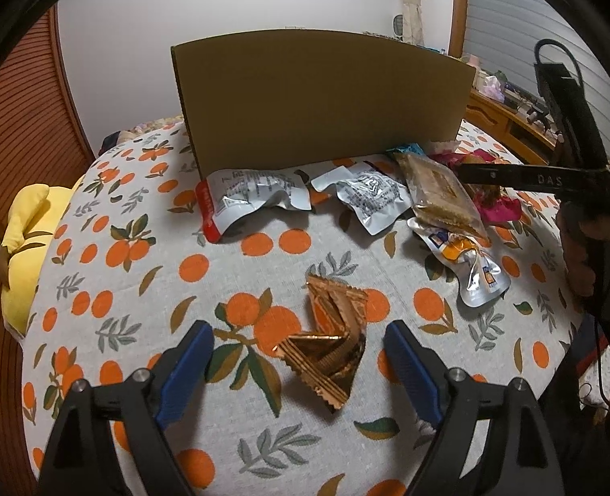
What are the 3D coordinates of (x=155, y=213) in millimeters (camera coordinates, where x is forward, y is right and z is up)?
(177, -124, 30)

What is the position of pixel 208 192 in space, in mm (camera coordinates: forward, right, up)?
(179, -74, 44)

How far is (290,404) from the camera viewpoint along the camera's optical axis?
0.314ft

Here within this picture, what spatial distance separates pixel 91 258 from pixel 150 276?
2.91 inches

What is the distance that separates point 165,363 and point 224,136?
15.9 cm

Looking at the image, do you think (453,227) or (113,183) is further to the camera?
(113,183)

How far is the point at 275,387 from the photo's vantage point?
10.0 centimetres

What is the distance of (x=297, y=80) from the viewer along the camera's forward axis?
0.15 meters

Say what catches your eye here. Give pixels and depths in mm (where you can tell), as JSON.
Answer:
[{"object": "tall cardboard box", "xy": [319, 99], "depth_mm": 170}, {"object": "crumpled copper foil packet", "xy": [331, 352], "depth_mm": 88}, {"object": "orange-print tablecloth", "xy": [142, 272], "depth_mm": 140}, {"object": "yellow cushion", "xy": [21, 239]}, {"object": "silver-and-orange pouch", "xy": [467, 268], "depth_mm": 132}]

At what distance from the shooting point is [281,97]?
15.9cm

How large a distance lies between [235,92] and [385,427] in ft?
0.71

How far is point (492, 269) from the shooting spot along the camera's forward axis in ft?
0.44

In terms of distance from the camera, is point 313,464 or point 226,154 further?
point 226,154

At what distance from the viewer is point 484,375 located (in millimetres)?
99

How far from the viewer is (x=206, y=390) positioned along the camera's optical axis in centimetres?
9.7

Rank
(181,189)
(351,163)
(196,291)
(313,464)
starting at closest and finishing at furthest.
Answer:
(313,464)
(196,291)
(181,189)
(351,163)

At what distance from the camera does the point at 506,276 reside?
13.7cm

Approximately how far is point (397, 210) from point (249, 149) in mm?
124
